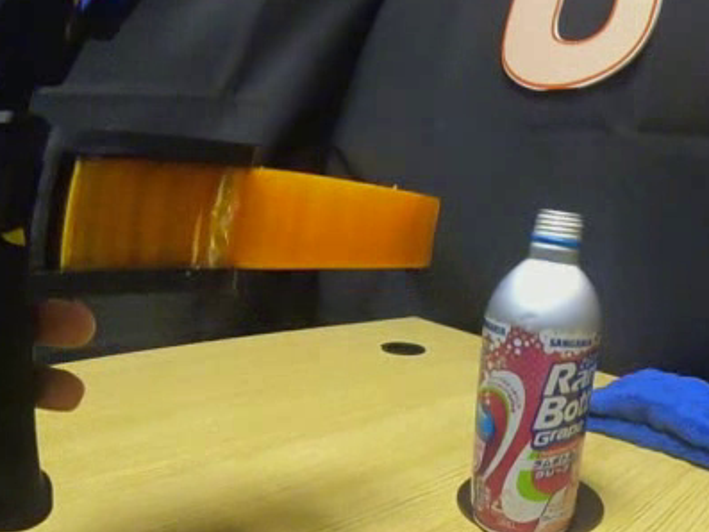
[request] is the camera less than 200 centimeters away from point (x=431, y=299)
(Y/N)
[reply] Y
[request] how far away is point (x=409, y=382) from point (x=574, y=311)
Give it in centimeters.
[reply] 37.8 centimeters
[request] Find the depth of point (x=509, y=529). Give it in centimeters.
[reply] 28.7 centimeters
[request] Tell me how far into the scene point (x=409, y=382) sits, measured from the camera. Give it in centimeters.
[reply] 61.5 centimeters
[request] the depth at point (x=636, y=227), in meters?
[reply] 0.598 meters
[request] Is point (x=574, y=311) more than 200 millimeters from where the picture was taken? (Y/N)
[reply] Y
